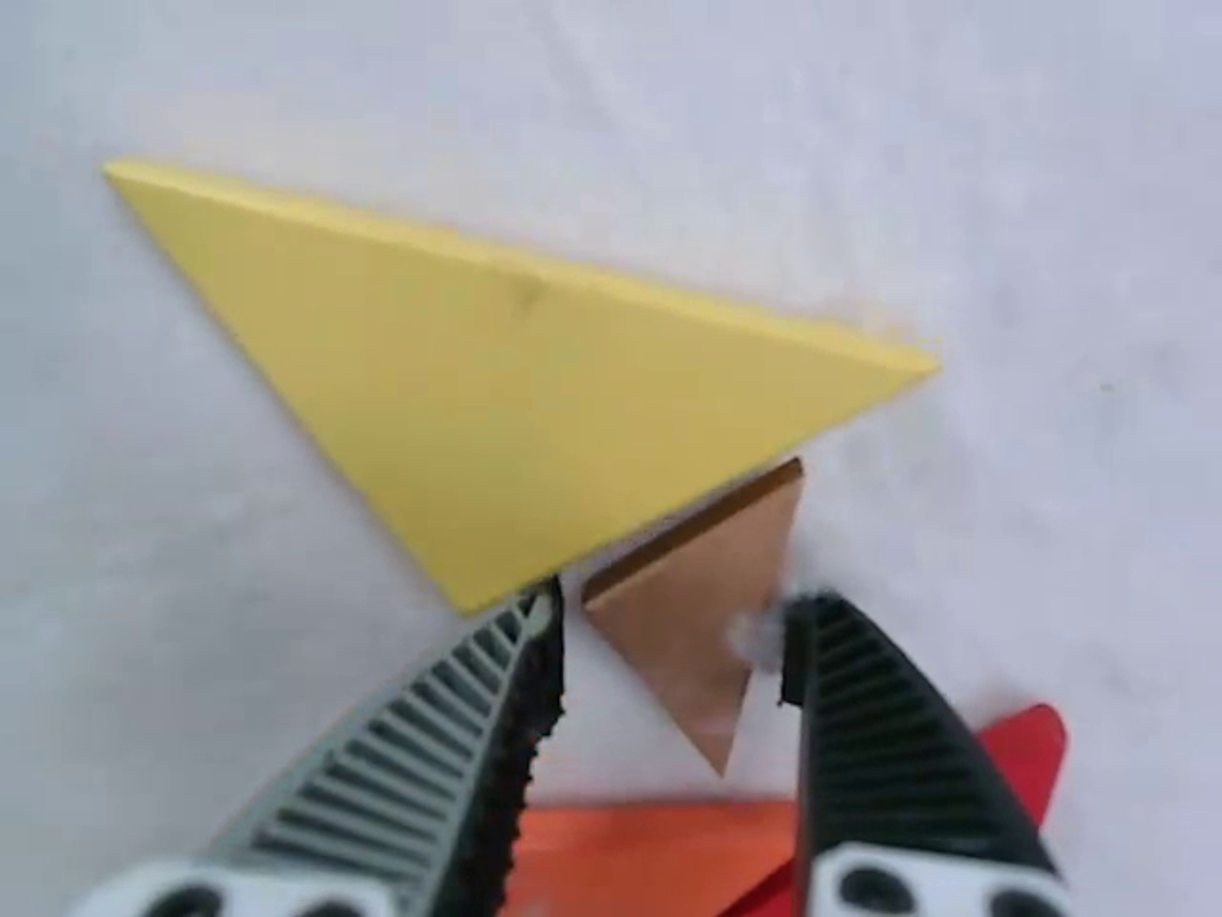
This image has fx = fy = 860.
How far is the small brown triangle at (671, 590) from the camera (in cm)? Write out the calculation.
True span ≈ 2.3 cm
Edge pixels: (606, 571), (756, 616)
Span in pixels = √((756 − 606)² + (616 − 571)²) = 157 px
Depth = focal length × true span ÷ span in pixels = 860 × 2.3 ÷ 157 = 12.6 cm
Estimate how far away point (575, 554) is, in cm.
11.7
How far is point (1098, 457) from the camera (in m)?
0.112
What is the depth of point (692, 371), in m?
0.106
